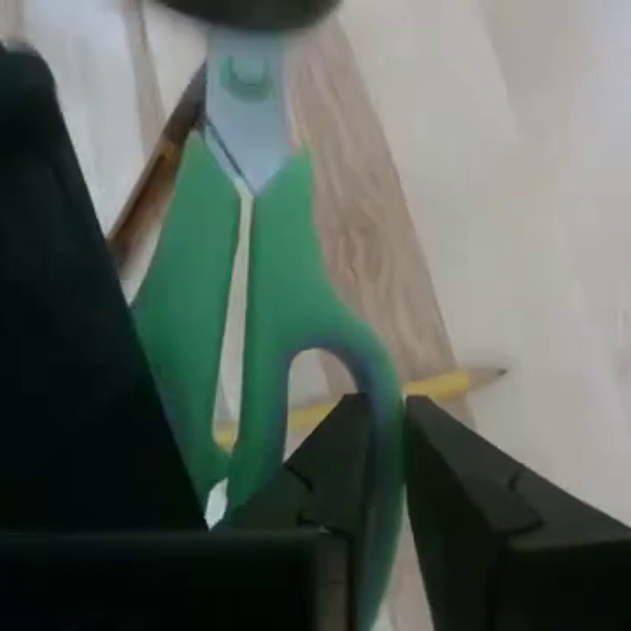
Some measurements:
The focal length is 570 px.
> Does the yellow pencil at 444,386 come after or before the image centre in a right-to-left scan?
before
> Suppose a person claims the green-handled scissors at 300,318 is farther from the lens than the yellow pencil at 444,386. Is that person right or wrong?
wrong
> Nudge the green-handled scissors at 300,318 a little rightward in the picture: are the yellow pencil at 444,386 and the green-handled scissors at 300,318 then closer together or further apart?
closer together
> If a background remover erased everything farther away than the nearer of the green-handled scissors at 300,318 and the yellow pencil at 444,386, would the green-handled scissors at 300,318 be erased?
no
